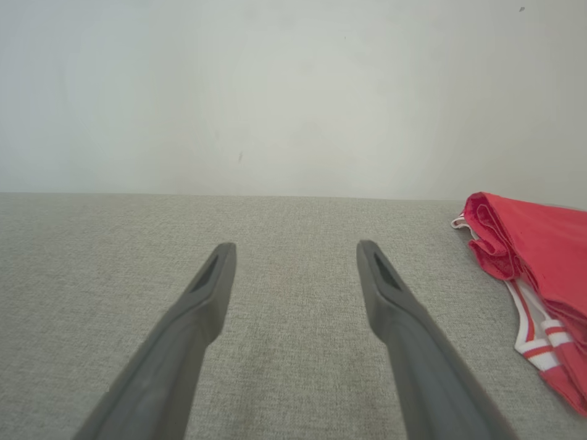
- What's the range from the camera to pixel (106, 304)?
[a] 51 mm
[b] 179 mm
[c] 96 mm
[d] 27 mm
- [b] 179 mm
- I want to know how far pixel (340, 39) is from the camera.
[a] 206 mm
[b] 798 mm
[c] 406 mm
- [c] 406 mm
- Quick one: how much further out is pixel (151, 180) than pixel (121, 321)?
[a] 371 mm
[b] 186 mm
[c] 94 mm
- [a] 371 mm
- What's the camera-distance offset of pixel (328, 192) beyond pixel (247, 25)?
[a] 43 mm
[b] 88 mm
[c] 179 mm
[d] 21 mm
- [b] 88 mm
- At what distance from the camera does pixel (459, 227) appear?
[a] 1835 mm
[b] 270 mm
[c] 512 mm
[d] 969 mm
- [b] 270 mm
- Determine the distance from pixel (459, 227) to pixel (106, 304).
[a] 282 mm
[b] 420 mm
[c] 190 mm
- [a] 282 mm
